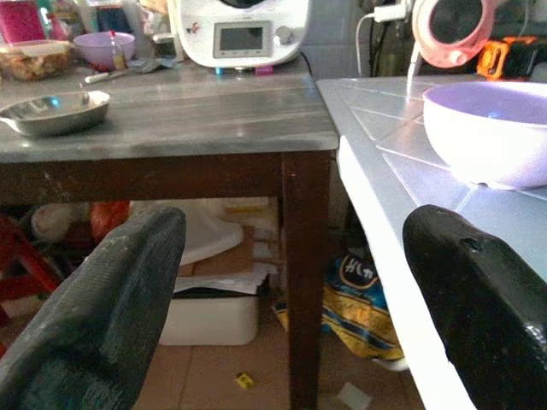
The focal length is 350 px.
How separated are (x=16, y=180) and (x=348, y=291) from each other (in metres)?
0.716

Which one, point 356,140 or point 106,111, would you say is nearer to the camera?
point 356,140

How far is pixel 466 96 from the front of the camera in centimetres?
33.1

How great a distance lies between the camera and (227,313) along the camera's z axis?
2.994 ft

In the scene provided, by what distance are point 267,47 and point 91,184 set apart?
0.462m

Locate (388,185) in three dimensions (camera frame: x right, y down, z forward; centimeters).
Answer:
(9.5, -1.5, 29.2)

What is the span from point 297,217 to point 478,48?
0.484m

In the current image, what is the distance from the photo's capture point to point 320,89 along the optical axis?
0.637m

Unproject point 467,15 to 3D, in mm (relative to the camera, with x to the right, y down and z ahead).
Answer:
(338, -331, 607)

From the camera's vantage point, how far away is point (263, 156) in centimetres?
46.0

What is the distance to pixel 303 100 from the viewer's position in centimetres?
55.1

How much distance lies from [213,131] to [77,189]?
0.718 feet

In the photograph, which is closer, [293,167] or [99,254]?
[99,254]

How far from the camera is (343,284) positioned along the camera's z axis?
894 mm

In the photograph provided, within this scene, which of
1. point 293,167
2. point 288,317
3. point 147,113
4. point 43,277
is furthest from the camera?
point 43,277

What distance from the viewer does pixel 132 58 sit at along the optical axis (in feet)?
2.986

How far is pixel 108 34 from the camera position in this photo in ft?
3.011

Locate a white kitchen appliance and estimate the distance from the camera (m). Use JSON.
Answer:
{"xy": [240, 30], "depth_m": 0.745}
